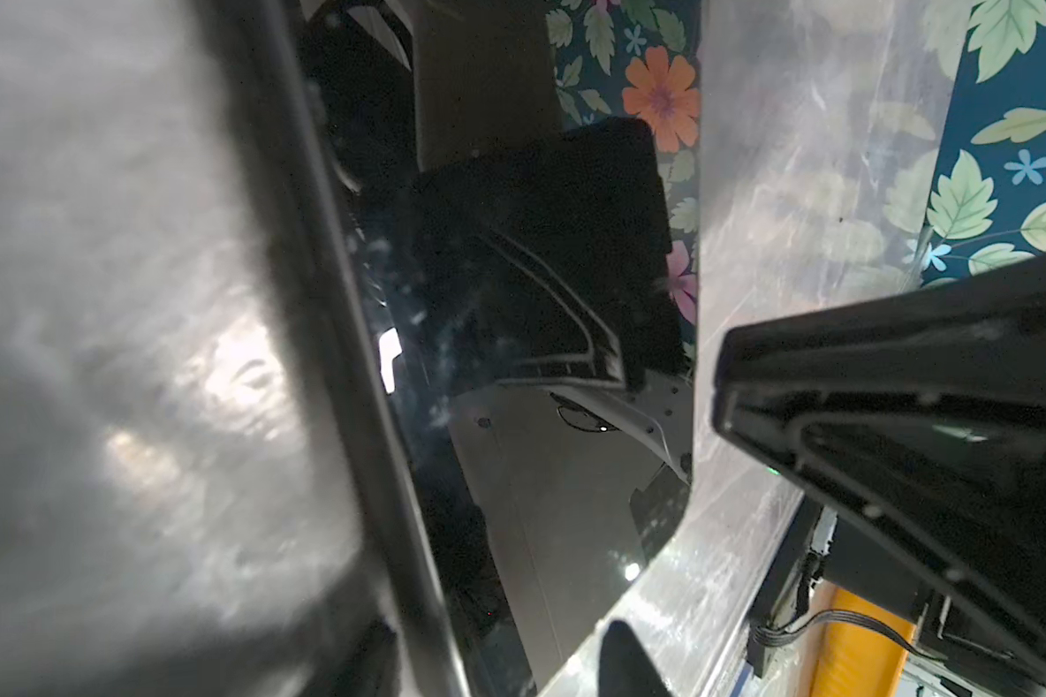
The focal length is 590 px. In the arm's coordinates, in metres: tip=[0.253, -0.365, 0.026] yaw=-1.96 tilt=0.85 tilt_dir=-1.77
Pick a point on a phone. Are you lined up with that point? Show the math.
Phone: pixel (516, 425)
Where the gripper would land if lowered vertically: (492, 654)
Offset right in the image: about 0.005 m
Offset up in the image: about 0.036 m
Image right, in the arm's axes = (cos(yaw), sin(yaw)) = (cos(-1.96), sin(-1.96)) = (-0.379, -0.925)
Image up, in the arm's axes = (-sin(yaw), cos(yaw)) = (0.925, -0.379)
Move = offset right * image right + offset up * image up = 0.005 * (-0.379, -0.925) + 0.036 * (0.925, -0.379) = (0.031, -0.018) m
New position = tip + move = (0.253, -0.365) + (0.031, -0.018) = (0.284, -0.383) m
Length of the move = sqrt(0.031^2 + (-0.018)^2) = 0.036 m
Lined up (within 0.02 m)? 0.036 >= 0.02, so no
